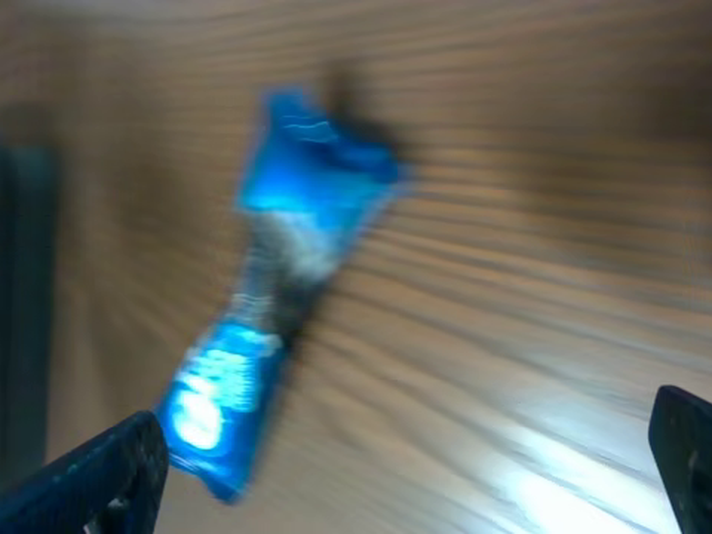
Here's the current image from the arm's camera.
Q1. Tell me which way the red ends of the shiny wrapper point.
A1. The wrapper's ends are blue, not red.

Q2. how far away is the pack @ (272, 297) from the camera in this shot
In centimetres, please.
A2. 18.6

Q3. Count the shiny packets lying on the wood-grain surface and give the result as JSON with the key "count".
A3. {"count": 1}

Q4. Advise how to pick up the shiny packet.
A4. Grip it gently across its narrow middle so the wrapper and contents aren't crushed.

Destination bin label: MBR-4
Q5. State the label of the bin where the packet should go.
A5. The packet should go in the bin labelled MBR-4.

